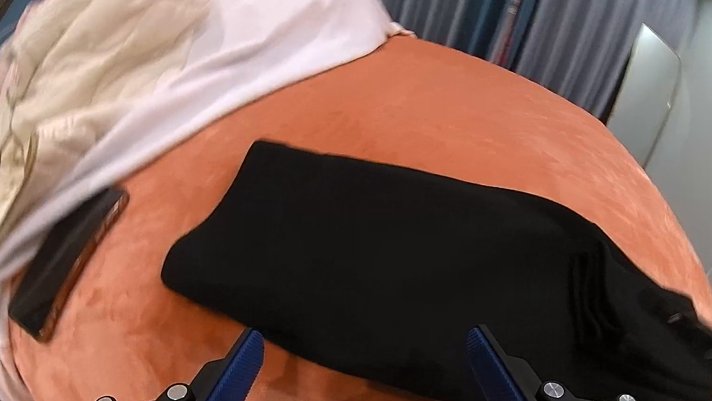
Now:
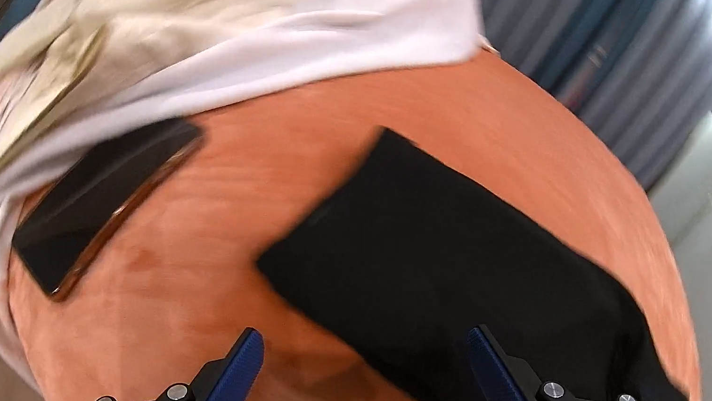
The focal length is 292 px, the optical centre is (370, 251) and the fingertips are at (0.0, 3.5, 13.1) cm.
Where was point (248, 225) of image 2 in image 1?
[161, 251]
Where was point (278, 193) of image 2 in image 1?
[183, 222]
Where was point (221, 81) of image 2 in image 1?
[135, 147]
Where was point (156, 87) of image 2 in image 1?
[85, 168]
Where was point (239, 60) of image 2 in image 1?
[145, 125]
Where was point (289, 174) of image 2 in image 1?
[191, 204]
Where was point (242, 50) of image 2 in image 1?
[147, 115]
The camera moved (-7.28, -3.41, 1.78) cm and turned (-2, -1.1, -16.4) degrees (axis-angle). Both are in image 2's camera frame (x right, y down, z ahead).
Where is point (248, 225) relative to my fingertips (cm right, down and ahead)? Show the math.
Same point in image 1: (161, 251)
Lens distortion: too large to triangulate
Estimated depth ~ 16.4 cm
Right of the camera ~ -7.3 cm
Down from the camera ~ -1.6 cm
From the fingertips = (right, down, depth) - fingertips = (-7.3, -1.6, 16.4) - (0.0, 3.5, 13.1) = (-7.3, -5.1, 3.3) cm
If I closed now, would that point be between the fingertips? no
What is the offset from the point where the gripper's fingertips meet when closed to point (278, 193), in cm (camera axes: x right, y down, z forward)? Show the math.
Same point in image 1: (183, 222)
Lens distortion: too large to triangulate
Estimated depth ~ 18.4 cm
Right of the camera ~ -6.1 cm
Down from the camera ~ -3.8 cm
From the fingertips = (right, down, depth) - fingertips = (-6.1, -3.8, 18.4) - (0.0, 3.5, 13.1) = (-6.1, -7.3, 5.3) cm
If I closed now, would that point be between the fingertips? no
